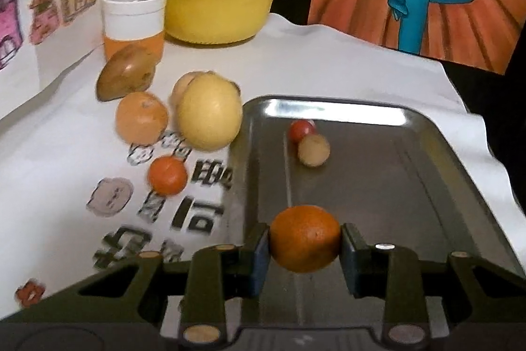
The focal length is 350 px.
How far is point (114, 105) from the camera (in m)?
0.325
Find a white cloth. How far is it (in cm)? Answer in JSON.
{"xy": [12, 220], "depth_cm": 18.6}
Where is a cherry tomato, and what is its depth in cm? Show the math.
Position in the image: (299, 128)
Edge pixels: (288, 137), (313, 122)
Size in the image = √((313 - 288)² + (137 - 122)²) = 29 px
True size ≈ 2.6 cm
Distance = focal length × true size / size in the image = 350 × 2.6 / 29 = 31.4 cm
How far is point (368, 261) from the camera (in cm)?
11.0
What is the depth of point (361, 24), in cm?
84.0
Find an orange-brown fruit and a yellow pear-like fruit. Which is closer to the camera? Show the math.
Orange-brown fruit: at (305, 234), depth ≈ 14.0 cm
Yellow pear-like fruit: at (210, 113), depth ≈ 26.8 cm
Depths: 14.0 < 26.8
Answer: orange-brown fruit
